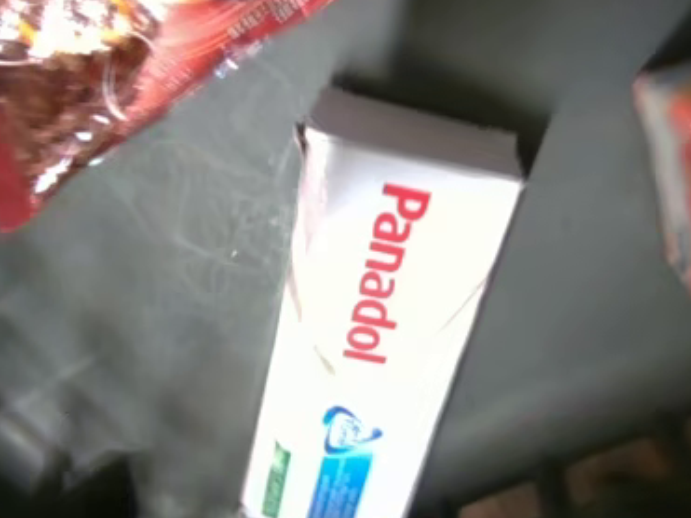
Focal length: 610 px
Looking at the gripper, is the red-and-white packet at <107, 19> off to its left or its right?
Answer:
left
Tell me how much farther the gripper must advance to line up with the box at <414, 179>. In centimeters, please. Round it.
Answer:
6 centimeters
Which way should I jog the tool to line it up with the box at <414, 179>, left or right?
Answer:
right
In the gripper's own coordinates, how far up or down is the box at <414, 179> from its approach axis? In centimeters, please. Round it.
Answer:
up: 3 centimeters
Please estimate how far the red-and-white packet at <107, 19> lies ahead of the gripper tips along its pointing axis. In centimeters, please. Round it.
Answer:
7 centimeters
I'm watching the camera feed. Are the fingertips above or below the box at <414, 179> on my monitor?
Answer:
below
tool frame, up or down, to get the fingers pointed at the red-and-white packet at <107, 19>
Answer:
up
